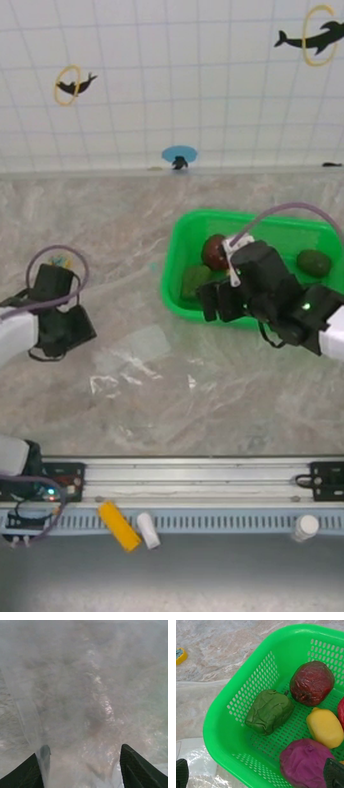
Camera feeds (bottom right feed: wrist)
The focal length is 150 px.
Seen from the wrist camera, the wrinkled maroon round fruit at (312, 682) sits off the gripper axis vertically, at 1 cm up.
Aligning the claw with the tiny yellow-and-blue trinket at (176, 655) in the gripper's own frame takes 21 cm to the left and 3 cm up.
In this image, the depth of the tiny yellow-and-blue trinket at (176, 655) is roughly 41 cm.
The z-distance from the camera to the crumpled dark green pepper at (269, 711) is 24 cm.
